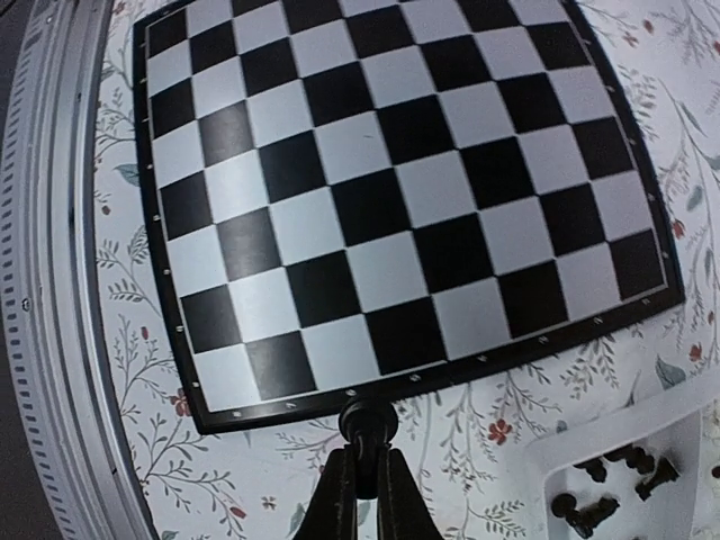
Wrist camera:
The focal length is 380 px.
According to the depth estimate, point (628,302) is 0.163 meters from the camera.
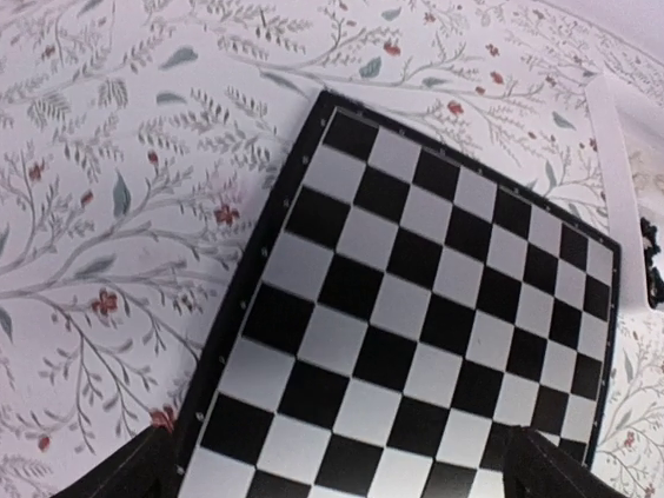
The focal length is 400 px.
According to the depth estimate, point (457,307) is 0.235 meters from the camera.
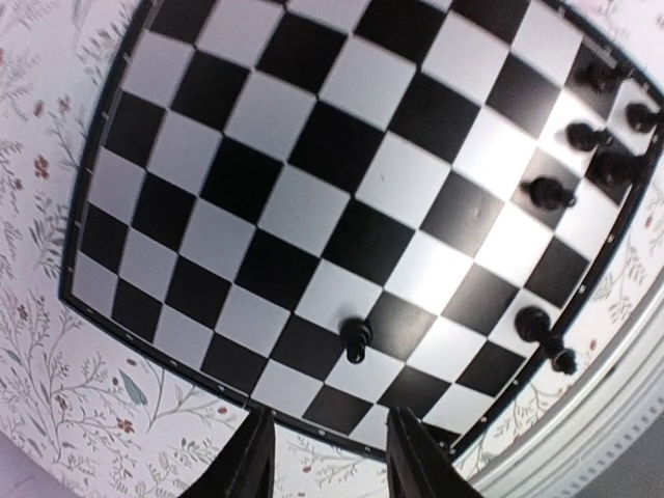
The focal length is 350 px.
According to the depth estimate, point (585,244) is 0.148 meters from the camera.
